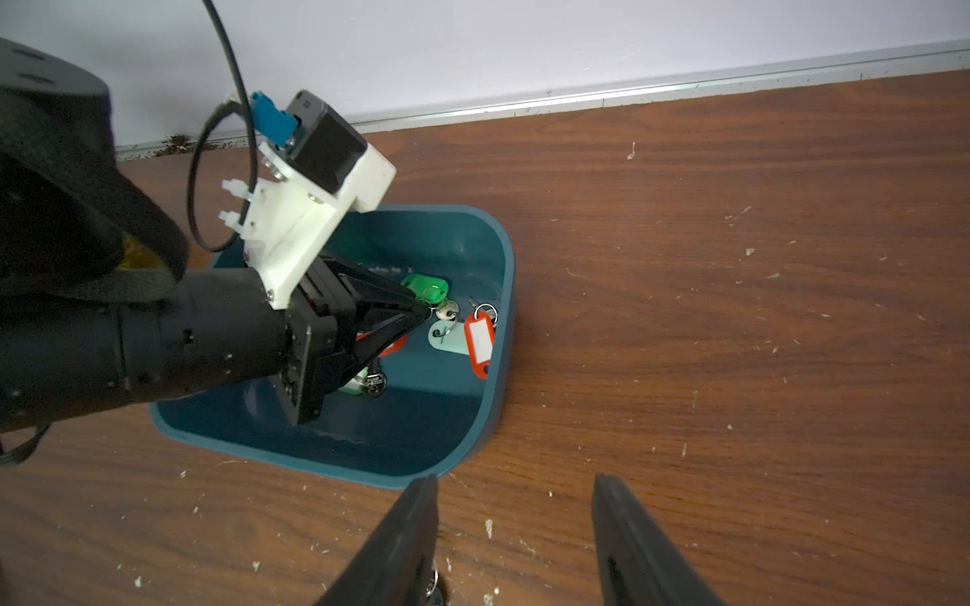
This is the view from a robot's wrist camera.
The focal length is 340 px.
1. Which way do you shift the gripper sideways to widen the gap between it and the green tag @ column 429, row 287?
Right
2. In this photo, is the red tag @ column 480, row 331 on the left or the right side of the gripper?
Left
